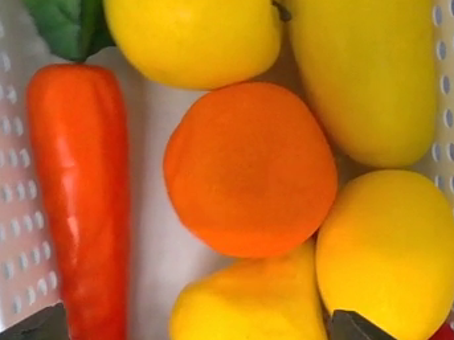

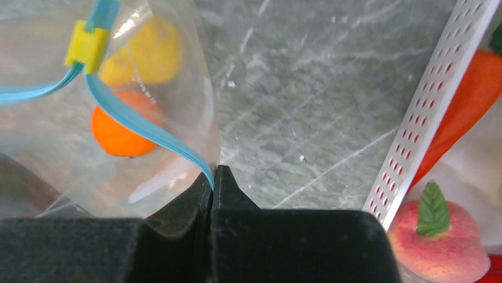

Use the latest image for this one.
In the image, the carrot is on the right.
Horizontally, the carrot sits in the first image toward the left.
